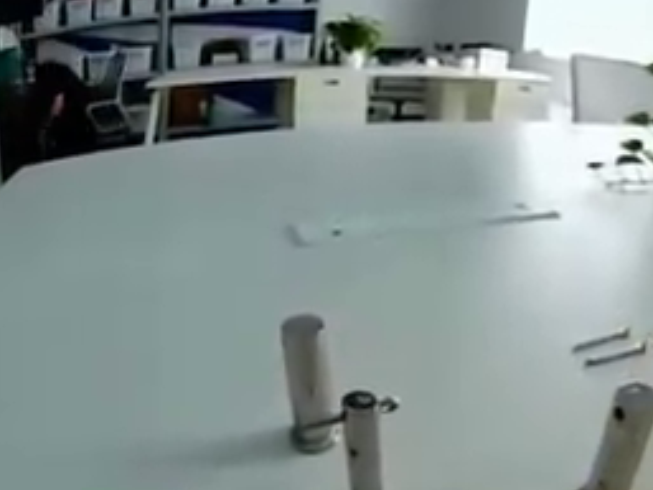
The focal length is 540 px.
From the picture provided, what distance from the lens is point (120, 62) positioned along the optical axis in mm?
4748

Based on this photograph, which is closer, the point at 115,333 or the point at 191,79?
the point at 115,333

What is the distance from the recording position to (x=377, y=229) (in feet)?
1.734

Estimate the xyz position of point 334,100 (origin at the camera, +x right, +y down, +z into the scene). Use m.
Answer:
(0.016, -0.795, 2.910)

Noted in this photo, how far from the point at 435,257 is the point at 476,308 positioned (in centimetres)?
9.3

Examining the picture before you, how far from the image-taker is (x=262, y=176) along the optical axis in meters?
0.735

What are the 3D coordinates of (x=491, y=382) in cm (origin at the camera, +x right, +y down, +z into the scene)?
(9.4, 7.9, 29.2)

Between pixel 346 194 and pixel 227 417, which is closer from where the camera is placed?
pixel 227 417

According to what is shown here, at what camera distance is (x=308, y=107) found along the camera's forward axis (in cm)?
289.3

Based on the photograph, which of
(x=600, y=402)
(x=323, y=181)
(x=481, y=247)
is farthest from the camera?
(x=323, y=181)

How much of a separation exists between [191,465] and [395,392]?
0.120 m

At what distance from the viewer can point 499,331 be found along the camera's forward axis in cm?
34.3

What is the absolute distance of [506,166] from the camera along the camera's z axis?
0.778 m

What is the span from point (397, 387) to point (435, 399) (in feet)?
0.079

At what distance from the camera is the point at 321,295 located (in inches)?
15.88

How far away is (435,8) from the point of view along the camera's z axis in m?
5.341

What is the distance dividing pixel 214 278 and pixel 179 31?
16.682 feet

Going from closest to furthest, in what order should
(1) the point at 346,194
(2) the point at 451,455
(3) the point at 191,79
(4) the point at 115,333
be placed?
(2) the point at 451,455, (4) the point at 115,333, (1) the point at 346,194, (3) the point at 191,79

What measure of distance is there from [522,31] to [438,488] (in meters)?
4.728

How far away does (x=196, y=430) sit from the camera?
268mm

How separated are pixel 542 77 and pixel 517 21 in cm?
130.8

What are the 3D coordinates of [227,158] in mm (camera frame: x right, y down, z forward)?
(-162, -137, 846)

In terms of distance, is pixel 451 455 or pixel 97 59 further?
pixel 97 59
